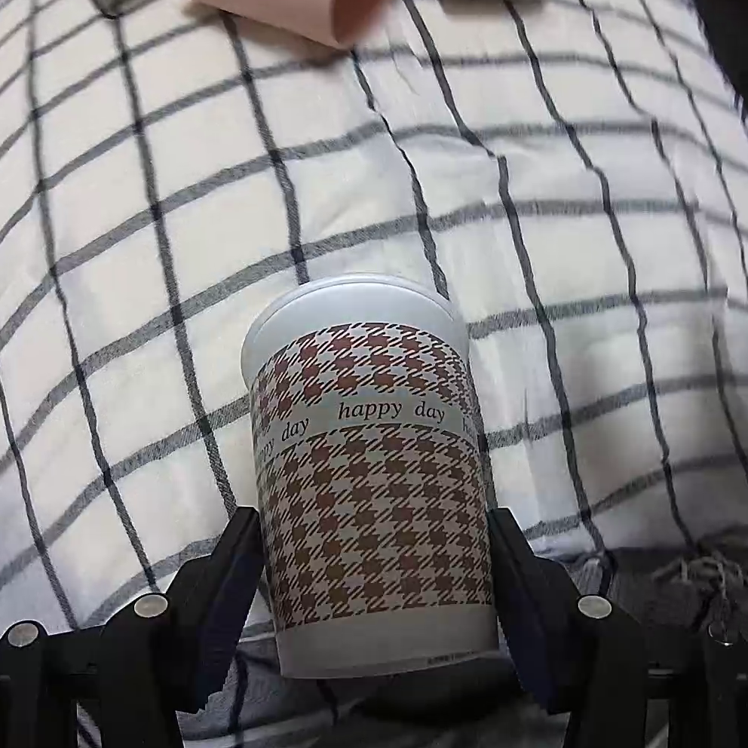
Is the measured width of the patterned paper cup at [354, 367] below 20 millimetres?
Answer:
no
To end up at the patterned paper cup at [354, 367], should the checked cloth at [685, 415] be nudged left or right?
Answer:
left
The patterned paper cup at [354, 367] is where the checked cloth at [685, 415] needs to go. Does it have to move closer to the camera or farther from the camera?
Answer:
closer
